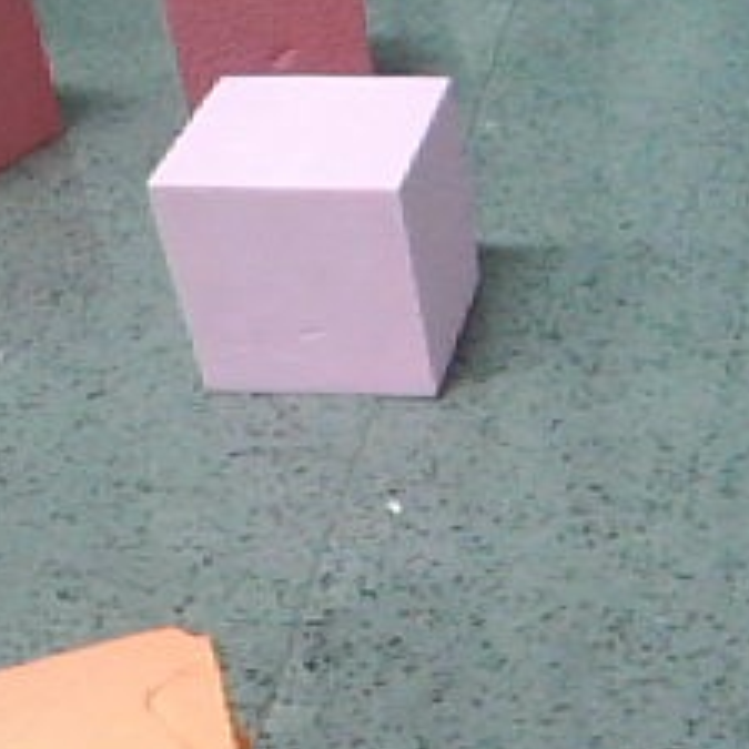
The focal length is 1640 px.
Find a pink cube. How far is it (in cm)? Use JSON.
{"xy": [311, 198], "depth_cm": 38.9}
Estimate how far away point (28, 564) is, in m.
0.383
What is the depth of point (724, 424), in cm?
40.9
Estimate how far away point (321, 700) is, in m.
0.344
